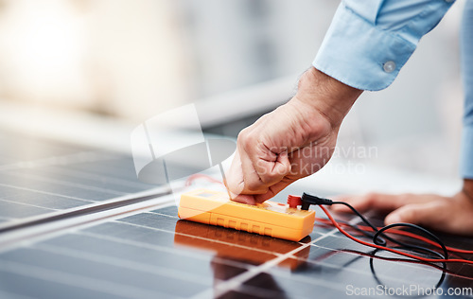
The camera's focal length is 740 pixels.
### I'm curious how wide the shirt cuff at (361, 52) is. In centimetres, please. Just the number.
7.5

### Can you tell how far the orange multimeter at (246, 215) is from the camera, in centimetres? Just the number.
70.0

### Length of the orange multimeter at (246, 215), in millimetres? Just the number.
127

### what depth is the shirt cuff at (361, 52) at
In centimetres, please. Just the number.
67.7

